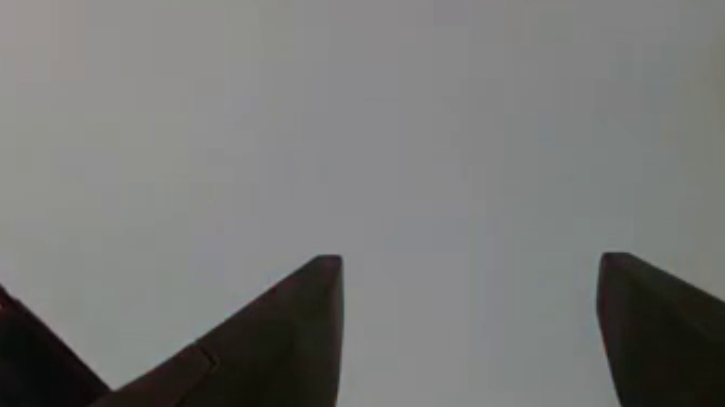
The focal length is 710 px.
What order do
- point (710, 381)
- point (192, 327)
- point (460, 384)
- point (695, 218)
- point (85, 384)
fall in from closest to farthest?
point (710, 381), point (695, 218), point (460, 384), point (192, 327), point (85, 384)

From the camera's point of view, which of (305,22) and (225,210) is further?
(225,210)

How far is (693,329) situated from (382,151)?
0.162 metres

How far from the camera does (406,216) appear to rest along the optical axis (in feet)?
0.778

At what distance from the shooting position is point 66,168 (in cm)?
30.3

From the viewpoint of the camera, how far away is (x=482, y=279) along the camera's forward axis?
9.12 inches

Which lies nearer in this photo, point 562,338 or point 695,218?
point 695,218

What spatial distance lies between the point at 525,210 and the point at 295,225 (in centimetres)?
8.6

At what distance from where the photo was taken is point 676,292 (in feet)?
0.285

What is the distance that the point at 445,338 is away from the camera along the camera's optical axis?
0.246 m

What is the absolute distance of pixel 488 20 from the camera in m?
0.202

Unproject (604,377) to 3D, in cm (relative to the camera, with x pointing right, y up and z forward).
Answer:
(7.7, -5.5, 22.3)

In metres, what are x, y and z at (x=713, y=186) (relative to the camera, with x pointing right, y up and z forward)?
(0.097, 0.005, 0.189)

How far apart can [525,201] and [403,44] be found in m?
0.062

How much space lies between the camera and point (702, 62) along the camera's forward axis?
0.180 metres

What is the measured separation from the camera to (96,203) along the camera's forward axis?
0.988ft

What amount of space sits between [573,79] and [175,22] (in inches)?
5.62

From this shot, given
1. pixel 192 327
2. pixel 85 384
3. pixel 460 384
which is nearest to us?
pixel 460 384

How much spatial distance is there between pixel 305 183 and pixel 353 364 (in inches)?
2.81

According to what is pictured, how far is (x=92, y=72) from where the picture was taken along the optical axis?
279 millimetres

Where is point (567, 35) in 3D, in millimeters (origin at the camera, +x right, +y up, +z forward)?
(58, 47, 193)
